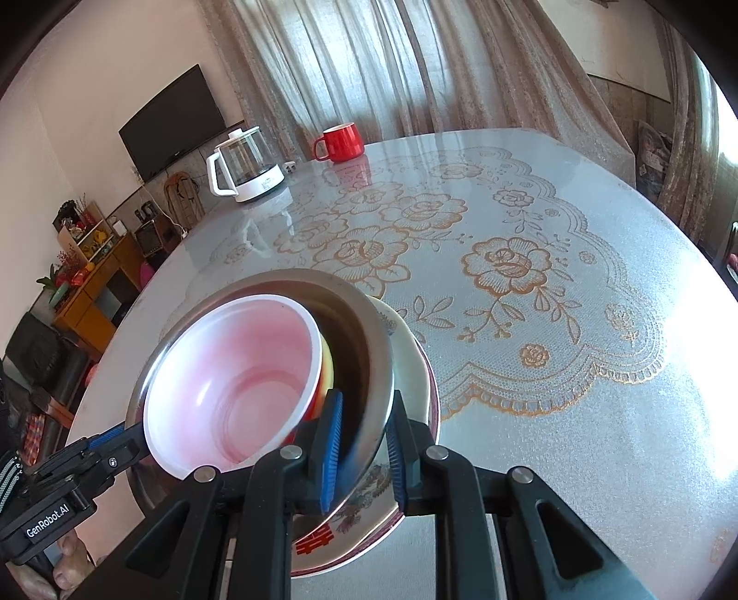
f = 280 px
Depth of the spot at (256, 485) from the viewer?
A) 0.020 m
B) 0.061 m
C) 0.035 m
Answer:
B
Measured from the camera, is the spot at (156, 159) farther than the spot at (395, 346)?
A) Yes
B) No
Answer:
A
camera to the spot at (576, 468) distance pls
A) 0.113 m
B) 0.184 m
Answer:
A
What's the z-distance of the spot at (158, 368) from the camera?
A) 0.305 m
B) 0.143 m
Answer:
B
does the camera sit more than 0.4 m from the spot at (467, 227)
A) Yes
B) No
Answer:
B
